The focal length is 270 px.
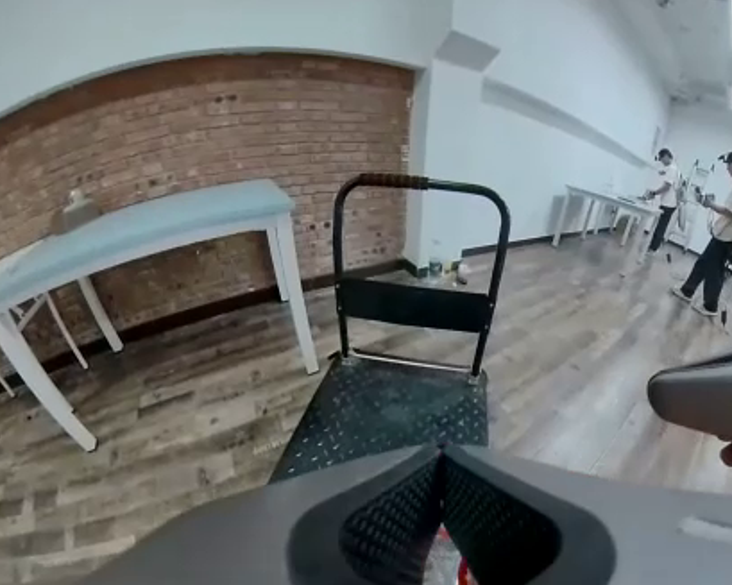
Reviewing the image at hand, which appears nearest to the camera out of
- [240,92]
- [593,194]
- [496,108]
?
[240,92]

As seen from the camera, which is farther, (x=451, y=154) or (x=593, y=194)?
(x=593, y=194)

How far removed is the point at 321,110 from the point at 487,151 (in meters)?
1.331

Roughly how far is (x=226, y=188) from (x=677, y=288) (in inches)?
155.24

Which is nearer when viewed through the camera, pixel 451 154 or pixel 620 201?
pixel 451 154

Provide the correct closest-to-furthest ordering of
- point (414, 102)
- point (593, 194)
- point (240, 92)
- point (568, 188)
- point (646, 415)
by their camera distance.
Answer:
point (646, 415) → point (240, 92) → point (414, 102) → point (593, 194) → point (568, 188)

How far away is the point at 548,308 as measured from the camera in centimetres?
151.9

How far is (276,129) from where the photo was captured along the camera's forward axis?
1360mm

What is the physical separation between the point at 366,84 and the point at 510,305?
1.649 metres

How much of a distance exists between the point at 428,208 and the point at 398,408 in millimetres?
1351

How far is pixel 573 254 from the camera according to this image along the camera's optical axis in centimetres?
238.6

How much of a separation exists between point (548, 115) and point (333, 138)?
209.6 centimetres

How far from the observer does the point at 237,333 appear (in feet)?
4.863

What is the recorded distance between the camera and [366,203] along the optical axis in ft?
5.755

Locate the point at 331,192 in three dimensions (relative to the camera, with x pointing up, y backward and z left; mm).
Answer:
(608, -1636, 220)

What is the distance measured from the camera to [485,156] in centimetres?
192.0

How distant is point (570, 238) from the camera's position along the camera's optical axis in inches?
114.05

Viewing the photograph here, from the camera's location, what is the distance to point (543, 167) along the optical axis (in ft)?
7.242

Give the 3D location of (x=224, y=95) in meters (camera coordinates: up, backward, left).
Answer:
(0.969, -1.177, 0.749)

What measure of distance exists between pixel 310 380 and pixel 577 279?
225.9 cm

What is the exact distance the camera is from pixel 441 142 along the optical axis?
1.554 metres

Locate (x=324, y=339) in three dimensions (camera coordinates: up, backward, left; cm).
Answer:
(-24.0, -141.5, 21.8)

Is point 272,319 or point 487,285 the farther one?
point 487,285
